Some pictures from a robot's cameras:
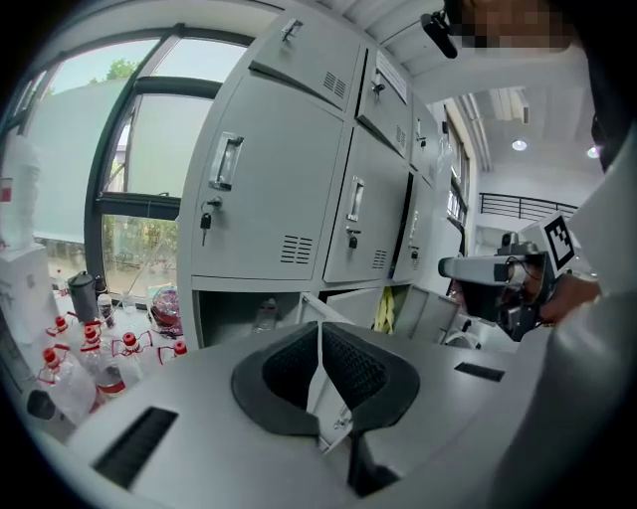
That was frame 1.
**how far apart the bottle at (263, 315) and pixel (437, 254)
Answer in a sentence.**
A straight line from the bottle at (263, 315) to pixel (437, 254) would be 86.0 cm long.

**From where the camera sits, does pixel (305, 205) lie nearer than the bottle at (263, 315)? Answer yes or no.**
yes

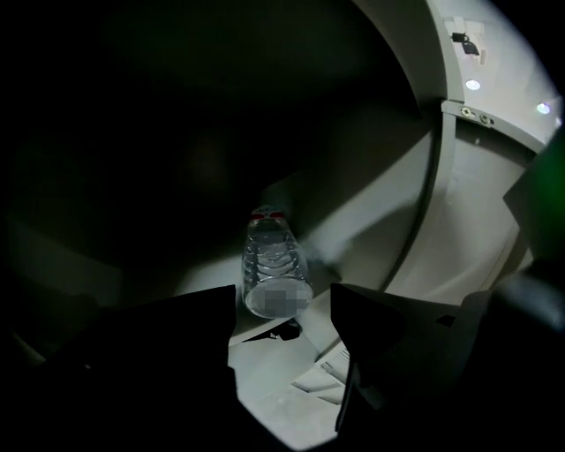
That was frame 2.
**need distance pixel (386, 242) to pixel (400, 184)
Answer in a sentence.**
The direct distance between pixel (386, 242) and pixel (400, 184) works out to 5.7 cm.

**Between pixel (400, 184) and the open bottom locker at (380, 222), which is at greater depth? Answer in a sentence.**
Out of pixel (400, 184) and the open bottom locker at (380, 222), the one further from the camera is the open bottom locker at (380, 222).

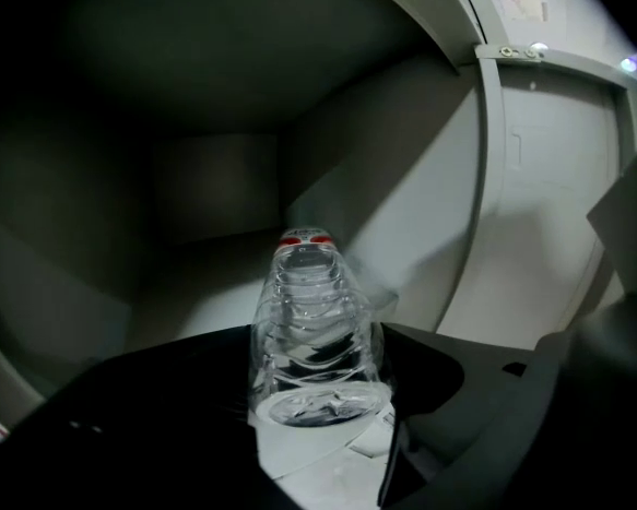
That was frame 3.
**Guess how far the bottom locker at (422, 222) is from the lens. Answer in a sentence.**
The estimated depth of the bottom locker at (422, 222) from the camera is 11.7 cm.

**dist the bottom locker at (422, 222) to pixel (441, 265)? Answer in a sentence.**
The real-world distance between the bottom locker at (422, 222) and pixel (441, 265) is approximately 3.6 cm.

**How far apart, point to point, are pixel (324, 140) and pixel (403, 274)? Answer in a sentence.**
As the crow flies, pixel (324, 140) to pixel (403, 274) is 19.7 cm.

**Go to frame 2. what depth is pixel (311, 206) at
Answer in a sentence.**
The depth of pixel (311, 206) is 19.8 cm.

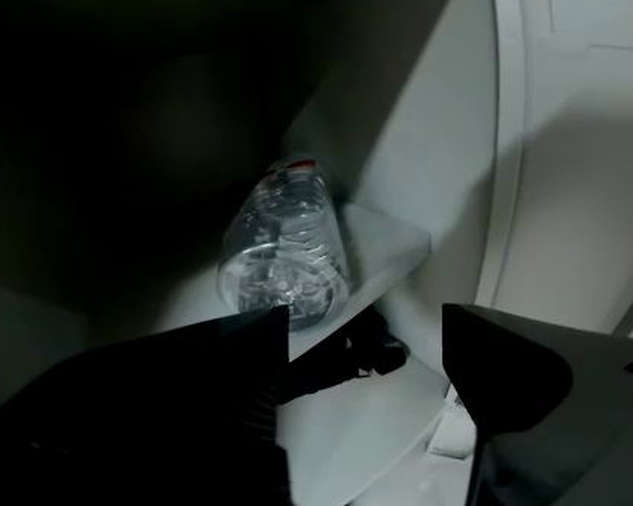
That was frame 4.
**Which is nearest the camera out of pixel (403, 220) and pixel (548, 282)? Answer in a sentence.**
From the camera's viewpoint, the closer of pixel (403, 220) and pixel (548, 282) is pixel (548, 282).

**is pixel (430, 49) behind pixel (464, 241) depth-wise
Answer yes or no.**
no

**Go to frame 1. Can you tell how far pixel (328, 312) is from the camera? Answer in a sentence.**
In camera coordinates, pixel (328, 312) has a depth of 29.5 cm.

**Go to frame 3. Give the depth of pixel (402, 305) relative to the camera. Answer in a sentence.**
From where the picture was taken, pixel (402, 305) is about 14.8 cm away.

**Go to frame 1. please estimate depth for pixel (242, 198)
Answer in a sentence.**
The estimated depth of pixel (242, 198) from the camera is 25.2 cm.

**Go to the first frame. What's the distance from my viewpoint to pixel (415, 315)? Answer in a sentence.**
Pixel (415, 315) is at a depth of 64.0 cm.

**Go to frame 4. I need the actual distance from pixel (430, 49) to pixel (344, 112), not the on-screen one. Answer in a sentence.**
In the real scene, pixel (430, 49) and pixel (344, 112) are separated by 10.2 cm, point to point.

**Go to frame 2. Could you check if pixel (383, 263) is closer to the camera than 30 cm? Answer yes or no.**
yes

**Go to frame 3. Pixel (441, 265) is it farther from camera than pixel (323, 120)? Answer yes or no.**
no

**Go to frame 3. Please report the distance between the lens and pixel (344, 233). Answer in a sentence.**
The estimated depth of pixel (344, 233) from the camera is 20.3 cm.

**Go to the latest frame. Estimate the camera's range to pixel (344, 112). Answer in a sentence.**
Pixel (344, 112) lies at roughly 17.8 cm from the camera.

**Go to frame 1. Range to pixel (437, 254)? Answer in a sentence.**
Pixel (437, 254) sits 67.2 cm from the camera.

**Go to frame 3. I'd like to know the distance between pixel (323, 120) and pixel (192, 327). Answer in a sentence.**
The distance separating pixel (323, 120) and pixel (192, 327) is roughly 29.3 cm.

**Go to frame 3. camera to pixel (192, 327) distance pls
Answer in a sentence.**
The camera's distance to pixel (192, 327) comes out to 13.0 cm.

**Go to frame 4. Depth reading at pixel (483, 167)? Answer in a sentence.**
Looking through the camera, pixel (483, 167) is about 9.6 cm away.

